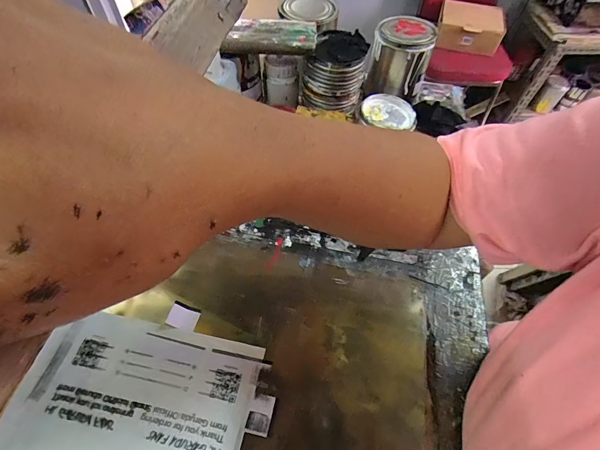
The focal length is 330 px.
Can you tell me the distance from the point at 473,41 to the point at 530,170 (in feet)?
5.36

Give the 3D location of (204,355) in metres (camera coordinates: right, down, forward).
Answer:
(-0.121, 0.165, 0.417)

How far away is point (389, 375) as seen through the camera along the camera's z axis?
1.741 ft

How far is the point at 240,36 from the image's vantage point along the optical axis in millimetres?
518

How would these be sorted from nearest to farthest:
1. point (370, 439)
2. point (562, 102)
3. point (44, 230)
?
1. point (44, 230)
2. point (370, 439)
3. point (562, 102)

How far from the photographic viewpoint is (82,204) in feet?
0.24

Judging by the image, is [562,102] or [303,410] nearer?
[303,410]

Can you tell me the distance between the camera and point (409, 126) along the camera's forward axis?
585 mm

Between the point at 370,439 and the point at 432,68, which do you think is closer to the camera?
the point at 370,439

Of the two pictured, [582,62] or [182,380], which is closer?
[182,380]

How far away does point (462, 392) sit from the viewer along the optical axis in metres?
0.40

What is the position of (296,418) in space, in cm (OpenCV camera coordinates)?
(-0.7, 36.5, 62.0)

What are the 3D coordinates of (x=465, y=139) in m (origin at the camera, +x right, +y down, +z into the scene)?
(0.133, -0.068, 0.263)

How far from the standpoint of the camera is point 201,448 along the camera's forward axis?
364 millimetres

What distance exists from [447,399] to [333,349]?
0.692ft

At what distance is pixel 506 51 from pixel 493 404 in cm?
179.0

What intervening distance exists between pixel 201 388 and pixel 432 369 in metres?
0.29

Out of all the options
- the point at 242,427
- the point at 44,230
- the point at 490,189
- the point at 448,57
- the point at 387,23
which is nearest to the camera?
the point at 44,230

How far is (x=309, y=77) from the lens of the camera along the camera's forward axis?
56.2cm

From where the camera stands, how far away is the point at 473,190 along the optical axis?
9.54 inches

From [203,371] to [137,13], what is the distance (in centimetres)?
53.4

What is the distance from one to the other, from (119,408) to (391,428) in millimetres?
384

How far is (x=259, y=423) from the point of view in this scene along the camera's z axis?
1.226 feet
